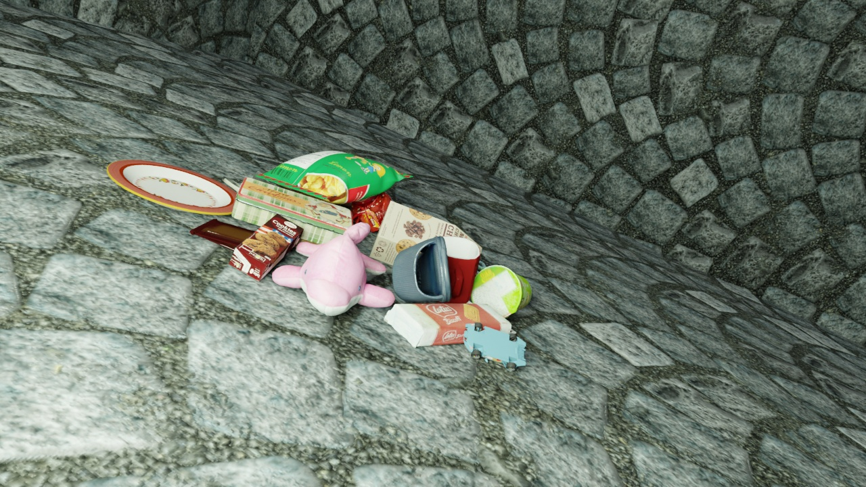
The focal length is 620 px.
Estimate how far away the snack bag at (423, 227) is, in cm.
121.1
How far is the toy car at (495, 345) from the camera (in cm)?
95.8
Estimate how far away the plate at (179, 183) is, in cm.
109.3
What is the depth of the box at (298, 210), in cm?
108.7
